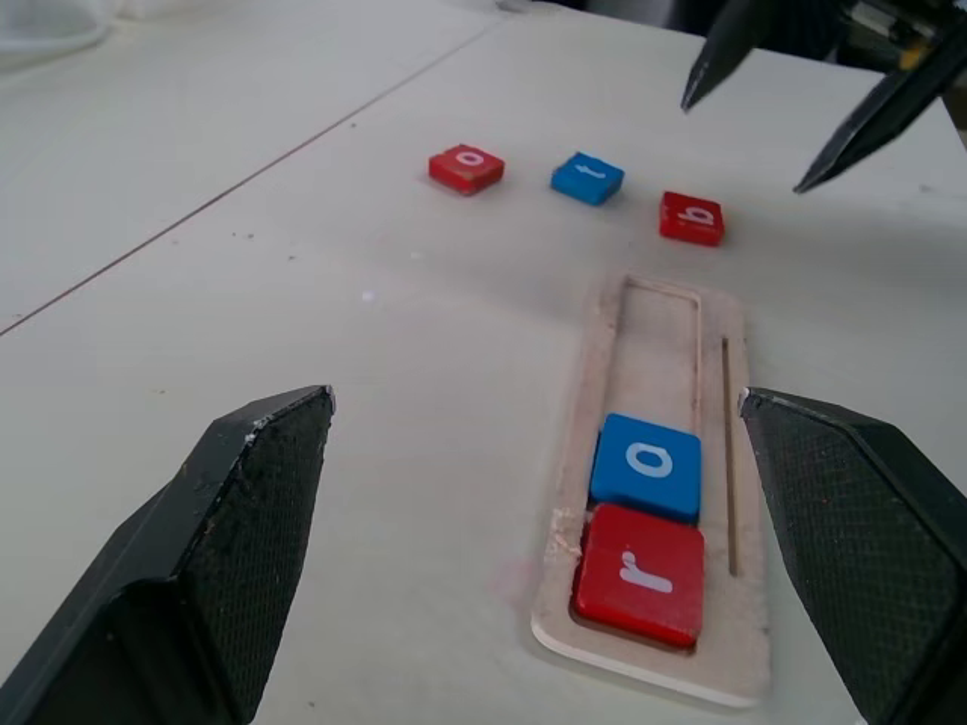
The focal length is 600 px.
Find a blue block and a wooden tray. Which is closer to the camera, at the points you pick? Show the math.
Blue block: at (645, 461), depth ≈ 17.8 cm
Wooden tray: at (662, 363), depth ≈ 21.9 cm
Comparison: 17.8 < 21.9
Closer to the camera: blue block
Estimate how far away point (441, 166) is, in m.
0.298
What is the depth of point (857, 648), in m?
0.072
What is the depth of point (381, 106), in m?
0.358
